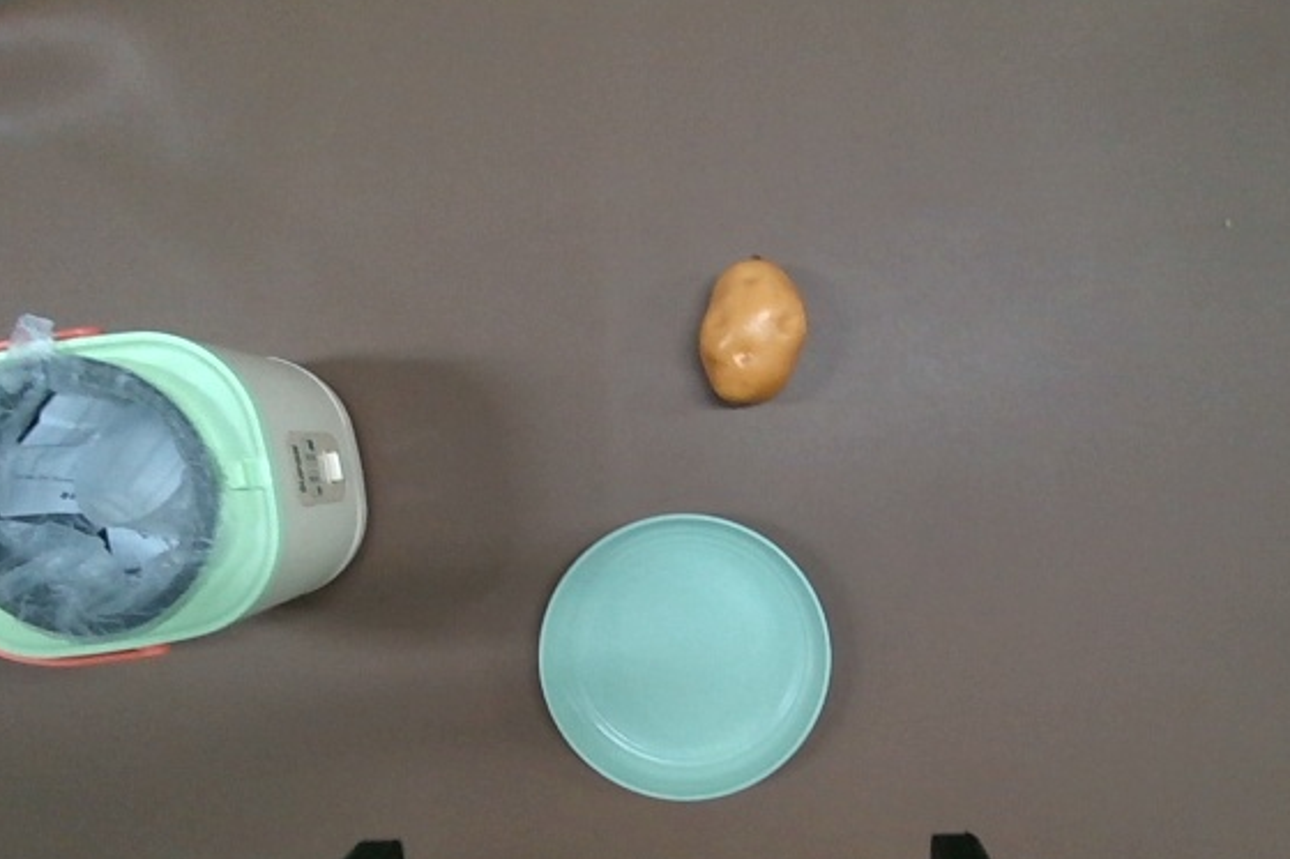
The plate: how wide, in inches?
7.8 inches

